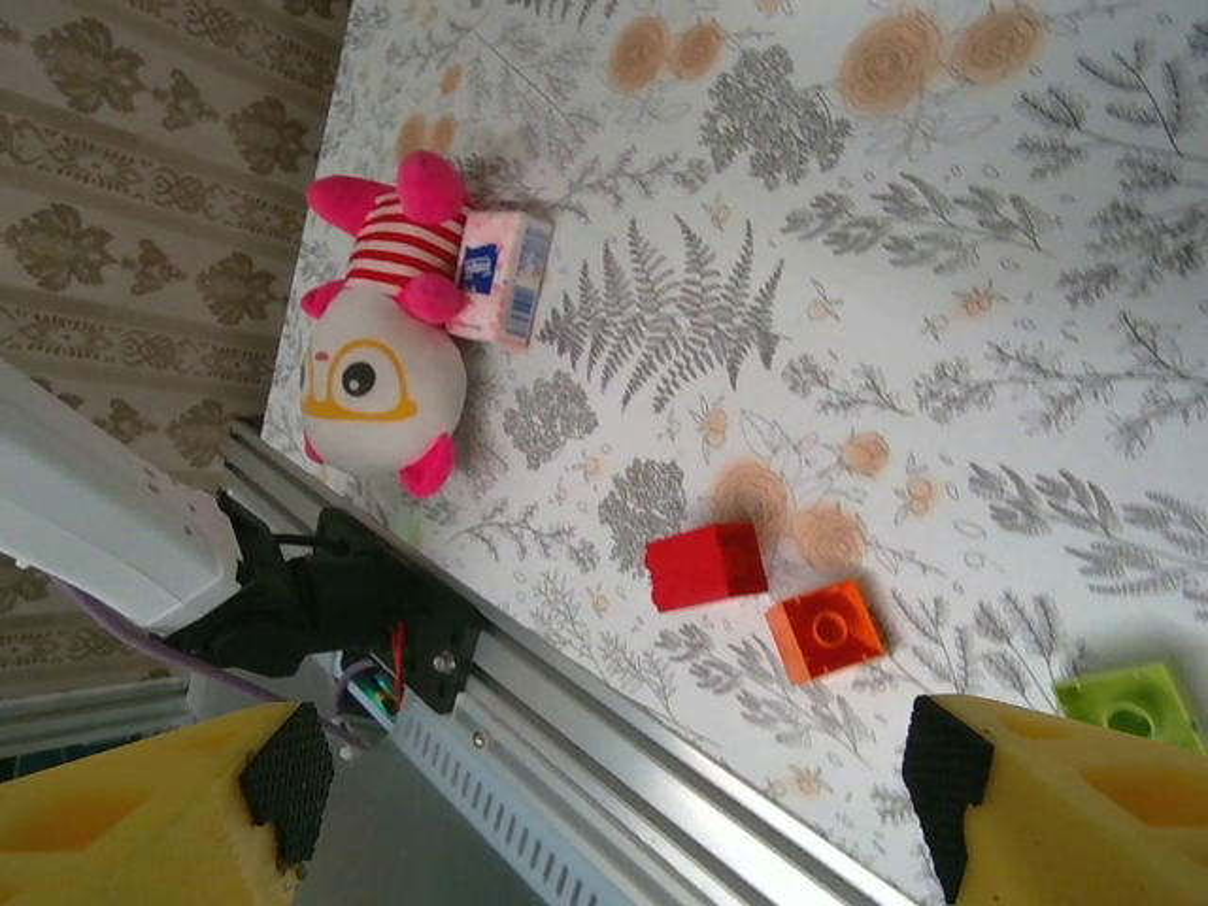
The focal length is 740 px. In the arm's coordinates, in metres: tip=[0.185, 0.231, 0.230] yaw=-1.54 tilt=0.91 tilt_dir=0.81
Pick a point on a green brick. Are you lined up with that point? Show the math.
Green brick: at (1129, 703)
Going straight down, the gripper lands at: (1035, 621)
Gap right in the picture ≈ 0.027 m
Gap up in the picture ≈ -0.022 m
Picture right, in the arm's axes = (cos(yaw), sin(yaw)) = (cos(-1.54), sin(-1.54)) = (0.031, -1.000)
Picture up, in the arm's axes = (-sin(yaw), cos(yaw)) = (1.000, 0.031)
Move = gap right * picture right + gap up * picture up = 0.027 * (0.031, -1.000) + (-0.022) * (1.000, 0.031) = (-0.021, -0.028) m
New position = tip + move = (0.185, 0.231) + (-0.021, -0.028) = (0.164, 0.203) m
Length of the move = sqrt((-0.021)^2 + (-0.028)^2) = 0.035 m
Lined up (within 0.02 m)? 0.035 >= 0.02, so no
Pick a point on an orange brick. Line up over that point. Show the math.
Orange brick: at (825, 629)
Going straight down, the gripper lands at: (1035, 621)
Gap right in the picture ≈ -0.069 m
Gap up in the picture ≈ -0.004 m
Picture right, in the arm's axes = (cos(yaw), sin(yaw)) = (cos(-1.54), sin(-1.54)) = (0.031, -1.000)
Picture up, in the arm's axes = (-sin(yaw), cos(yaw)) = (1.000, 0.031)
Move = gap right * picture right + gap up * picture up = -0.069 * (0.031, -1.000) + (-0.004) * (1.000, 0.031) = (-0.006, 0.069) m
New position = tip + move = (0.185, 0.231) + (-0.006, 0.069) = (0.179, 0.300) m
Length of the move = sqrt((-0.006)^2 + 0.069^2) = 0.069 m
Already lined up (within 0.02 m)? 0.069 >= 0.02, so no
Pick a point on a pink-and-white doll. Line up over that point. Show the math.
Pink-and-white doll: at (385, 359)
Going straight down, the gripper lands at: (1035, 621)
Gap right in the picture ≈ -0.302 m
Gap up in the picture ≈ 0.141 m
Picture right, in the arm's axes = (cos(yaw), sin(yaw)) = (cos(-1.54), sin(-1.54)) = (0.031, -1.000)
Picture up, in the arm's axes = (-sin(yaw), cos(yaw)) = (1.000, 0.031)
Move = gap right * picture right + gap up * picture up = -0.302 * (0.031, -1.000) + 0.141 * (1.000, 0.031) = (0.132, 0.306) m
New position = tip + move = (0.185, 0.231) + (0.132, 0.306) = (0.317, 0.537) m
Length of the move = sqrt(0.132^2 + 0.306^2) = 0.333 m
Already lined up (within 0.02 m)? 0.333 >= 0.02, so no
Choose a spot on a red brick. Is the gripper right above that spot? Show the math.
Red brick: at (706, 563)
Going straight down, the gripper lands at: (1035, 621)
Gap right in the picture ≈ -0.112 m
Gap up in the picture ≈ 0.022 m
Picture right, in the arm's axes = (cos(yaw), sin(yaw)) = (cos(-1.54), sin(-1.54)) = (0.031, -1.000)
Picture up, in the arm's axes = (-sin(yaw), cos(yaw)) = (1.000, 0.031)
Move = gap right * picture right + gap up * picture up = -0.112 * (0.031, -1.000) + 0.022 * (1.000, 0.031) = (0.019, 0.113) m
New position = tip + move = (0.185, 0.231) + (0.019, 0.113) = (0.204, 0.344) m
Length of the move = sqrt(0.019^2 + 0.113^2) = 0.115 m
Lined up (within 0.02 m)? 0.115 >= 0.02, so no
